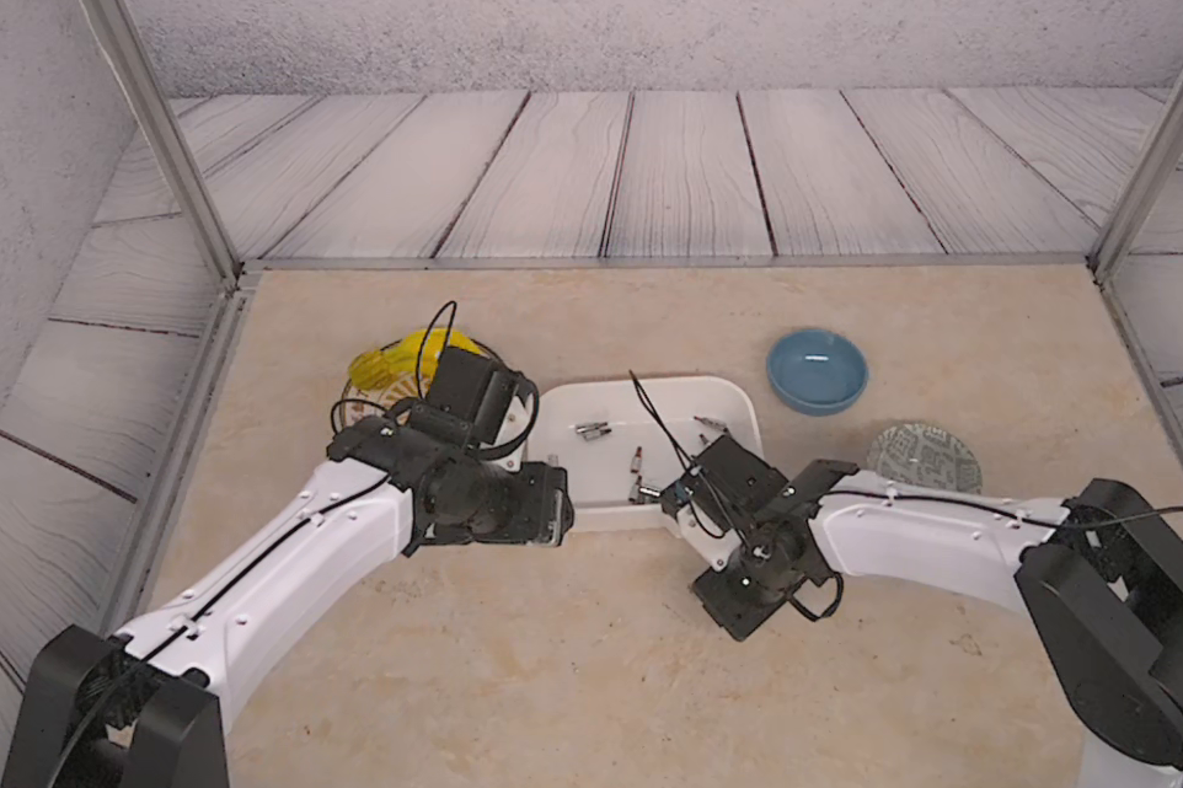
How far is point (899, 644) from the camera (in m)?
0.90
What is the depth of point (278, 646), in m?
0.49
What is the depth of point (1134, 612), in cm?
52.4
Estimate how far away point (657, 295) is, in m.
1.21
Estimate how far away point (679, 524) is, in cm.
86.1
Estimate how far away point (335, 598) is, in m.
0.54
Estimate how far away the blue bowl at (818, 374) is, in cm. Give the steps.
Physical span: about 11.5 cm
Edges: (769, 374), (868, 374)
Span in pixels = 868 - 769 = 99 px
Focal length: about 930 px
Depth = focal length * physical span / span in pixels = 930 * 11.5 / 99 = 108.0 cm
